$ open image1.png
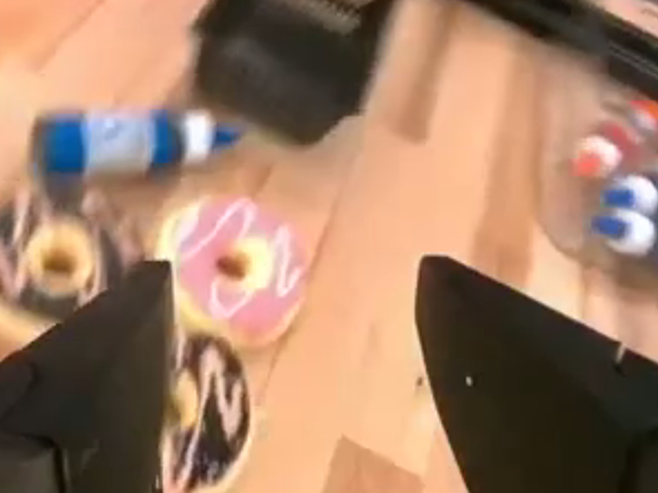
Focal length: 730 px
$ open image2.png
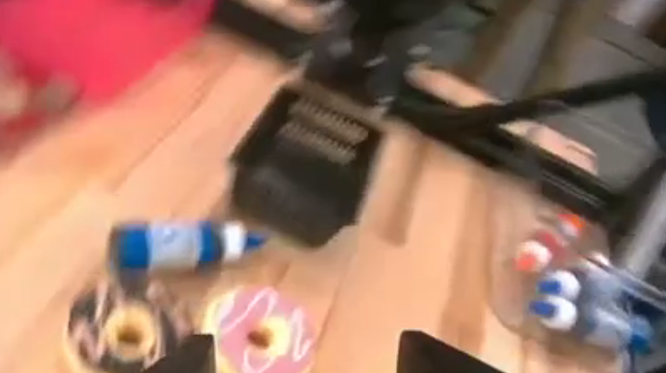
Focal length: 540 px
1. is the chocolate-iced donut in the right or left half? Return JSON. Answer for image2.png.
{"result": "left"}
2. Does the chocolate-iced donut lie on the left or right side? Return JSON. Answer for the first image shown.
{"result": "left"}
